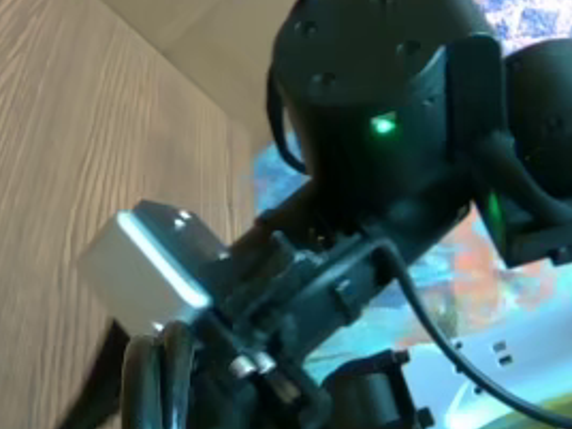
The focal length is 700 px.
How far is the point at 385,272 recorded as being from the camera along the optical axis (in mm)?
291

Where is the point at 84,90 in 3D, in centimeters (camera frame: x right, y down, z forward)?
(-21.2, -13.1, 71.4)

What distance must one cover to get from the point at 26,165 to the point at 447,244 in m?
0.829

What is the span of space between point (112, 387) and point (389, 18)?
17.2cm

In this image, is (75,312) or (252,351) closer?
(252,351)

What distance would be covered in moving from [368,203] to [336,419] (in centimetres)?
28.5

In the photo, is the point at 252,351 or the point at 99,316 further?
the point at 99,316

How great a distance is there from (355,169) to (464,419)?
297 millimetres

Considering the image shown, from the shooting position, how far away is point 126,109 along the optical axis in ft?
2.521

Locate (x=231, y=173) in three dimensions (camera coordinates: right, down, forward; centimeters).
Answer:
(-7.2, -5.2, 89.8)

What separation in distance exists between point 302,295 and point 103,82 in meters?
0.557

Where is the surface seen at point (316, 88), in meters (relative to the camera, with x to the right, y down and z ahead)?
(0.009, -0.040, 0.232)

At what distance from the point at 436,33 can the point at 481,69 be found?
0.070ft

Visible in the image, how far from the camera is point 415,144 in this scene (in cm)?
24.9

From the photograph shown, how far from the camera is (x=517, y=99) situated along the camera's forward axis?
0.970ft

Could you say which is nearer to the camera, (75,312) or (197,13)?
(75,312)

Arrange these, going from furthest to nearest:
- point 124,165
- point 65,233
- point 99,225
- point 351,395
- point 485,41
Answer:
point 124,165
point 99,225
point 65,233
point 351,395
point 485,41

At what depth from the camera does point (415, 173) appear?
0.263 m

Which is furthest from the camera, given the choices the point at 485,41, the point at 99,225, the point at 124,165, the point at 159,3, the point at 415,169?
the point at 159,3

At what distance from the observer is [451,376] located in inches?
19.58

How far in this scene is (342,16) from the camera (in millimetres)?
246

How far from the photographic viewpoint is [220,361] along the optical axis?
0.241 m

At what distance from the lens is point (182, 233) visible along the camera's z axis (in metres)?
0.225
